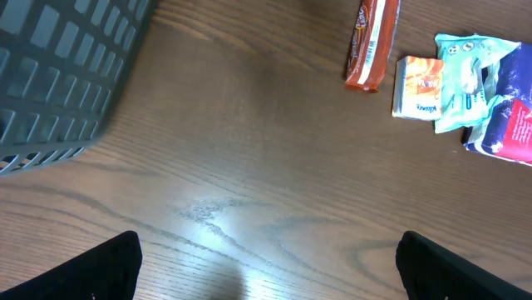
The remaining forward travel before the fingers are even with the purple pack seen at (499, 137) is 21 centimeters.
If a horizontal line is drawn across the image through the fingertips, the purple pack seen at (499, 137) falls above it.
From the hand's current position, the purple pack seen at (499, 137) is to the right.
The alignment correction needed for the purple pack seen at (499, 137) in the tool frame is 27 centimeters to the right and 5 centimeters down.
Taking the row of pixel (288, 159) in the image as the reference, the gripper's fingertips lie below it.
